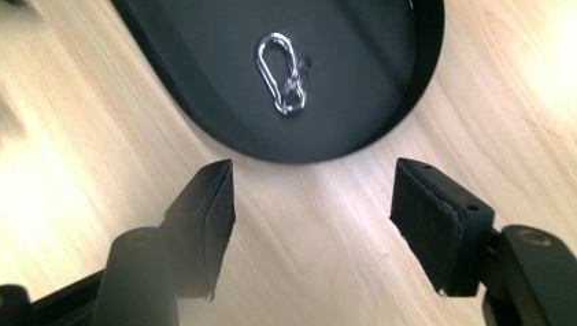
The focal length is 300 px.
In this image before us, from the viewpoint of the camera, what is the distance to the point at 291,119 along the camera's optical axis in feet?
0.594

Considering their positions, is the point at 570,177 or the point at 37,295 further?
the point at 570,177

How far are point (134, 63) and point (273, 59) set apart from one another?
3.28 inches

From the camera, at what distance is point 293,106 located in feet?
0.594

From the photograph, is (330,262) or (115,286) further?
(330,262)

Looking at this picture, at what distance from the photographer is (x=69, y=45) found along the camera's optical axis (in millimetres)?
177

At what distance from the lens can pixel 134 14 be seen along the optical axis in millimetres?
177

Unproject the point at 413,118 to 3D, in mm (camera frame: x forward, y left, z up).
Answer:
(188, -79, 28)

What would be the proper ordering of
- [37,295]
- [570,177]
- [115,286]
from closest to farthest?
[115,286], [37,295], [570,177]

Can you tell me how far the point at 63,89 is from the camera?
0.176m

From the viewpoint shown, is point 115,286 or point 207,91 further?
point 207,91

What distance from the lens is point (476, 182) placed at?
190mm

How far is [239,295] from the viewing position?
0.179 meters

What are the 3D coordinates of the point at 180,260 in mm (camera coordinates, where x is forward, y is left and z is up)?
(69, 25, -23)

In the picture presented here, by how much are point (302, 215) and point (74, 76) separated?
0.160m

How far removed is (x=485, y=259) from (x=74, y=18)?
0.764 ft

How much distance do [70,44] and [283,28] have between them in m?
0.128

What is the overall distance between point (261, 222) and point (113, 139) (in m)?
0.102

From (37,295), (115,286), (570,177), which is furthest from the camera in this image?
(570,177)

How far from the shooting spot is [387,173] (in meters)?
0.186

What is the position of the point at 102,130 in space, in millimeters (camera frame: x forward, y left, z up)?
(176, 111, 19)

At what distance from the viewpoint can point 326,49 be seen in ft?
0.600

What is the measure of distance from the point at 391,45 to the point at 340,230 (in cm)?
11.8
